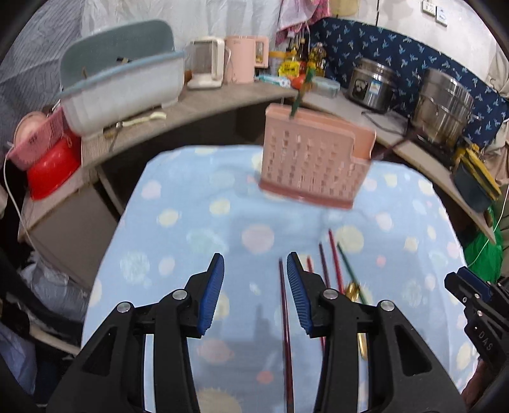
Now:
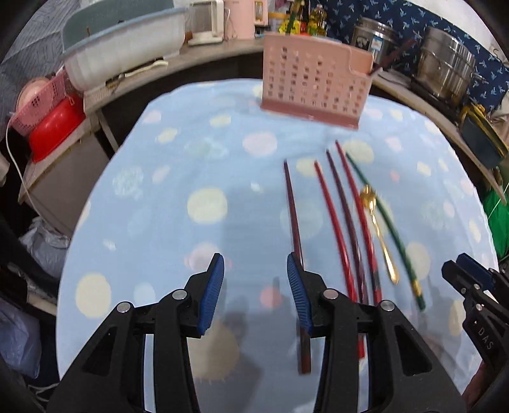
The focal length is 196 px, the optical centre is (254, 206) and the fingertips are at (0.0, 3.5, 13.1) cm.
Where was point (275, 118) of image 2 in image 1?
[273, 201]
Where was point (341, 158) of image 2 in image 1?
[332, 249]
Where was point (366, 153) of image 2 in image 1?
[356, 239]
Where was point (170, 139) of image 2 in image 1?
[172, 222]
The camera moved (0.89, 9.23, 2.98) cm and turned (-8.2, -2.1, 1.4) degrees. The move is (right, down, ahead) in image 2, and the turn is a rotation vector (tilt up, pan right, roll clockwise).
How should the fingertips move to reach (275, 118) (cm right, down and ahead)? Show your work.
Same point in image 1: (273, 201)
Lens distortion: too large to triangulate
Estimated depth ≈ 30.5 cm
Right of the camera ≈ 3.6 cm
Down from the camera ≈ -14.8 cm
Offset = (right, down, depth) − fingertips = (3.6, -14.8, 30.5) − (0.0, 3.5, 13.1) = (3.6, -18.3, 17.4) cm
Is that point where the fingertips would close? no
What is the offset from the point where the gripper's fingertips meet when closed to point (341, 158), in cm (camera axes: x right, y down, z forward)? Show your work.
Same point in image 1: (332, 249)
Lens distortion: too large to triangulate
Estimated depth ≈ 25.5 cm
Right of the camera ≈ 12.4 cm
Down from the camera ≈ -6.9 cm
Offset = (right, down, depth) − fingertips = (12.4, -6.9, 25.5) − (0.0, 3.5, 13.1) = (12.4, -10.4, 12.4) cm
Is that point where the fingertips would close? no
